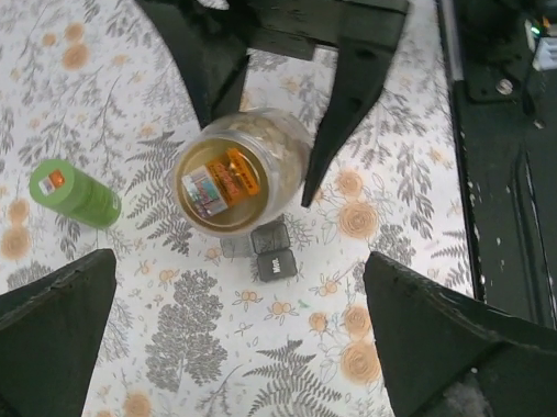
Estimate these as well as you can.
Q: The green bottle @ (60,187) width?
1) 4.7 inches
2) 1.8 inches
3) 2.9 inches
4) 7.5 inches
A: 2) 1.8 inches
